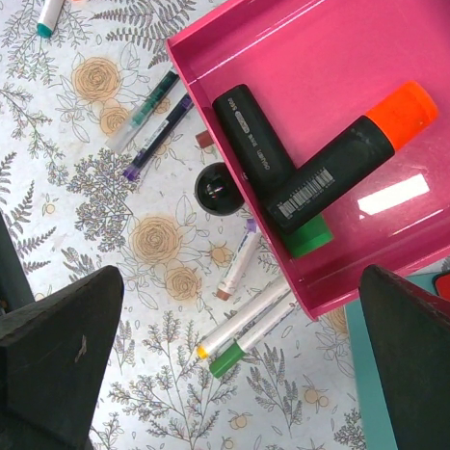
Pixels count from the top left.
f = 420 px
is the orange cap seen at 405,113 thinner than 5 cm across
yes
